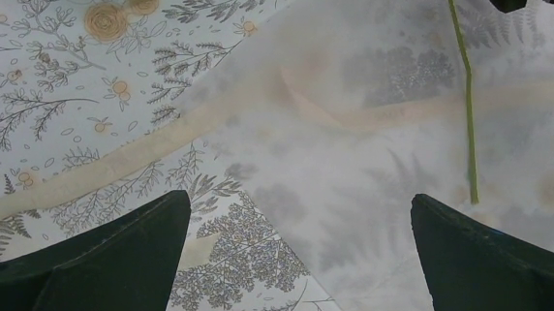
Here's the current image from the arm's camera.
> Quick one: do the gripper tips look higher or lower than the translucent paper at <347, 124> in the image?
lower
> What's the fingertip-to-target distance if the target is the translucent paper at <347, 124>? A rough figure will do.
around 0.25 m
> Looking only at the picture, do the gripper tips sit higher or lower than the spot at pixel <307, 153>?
lower
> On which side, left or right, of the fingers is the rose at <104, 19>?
left
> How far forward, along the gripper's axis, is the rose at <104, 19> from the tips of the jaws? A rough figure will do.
around 0.25 m
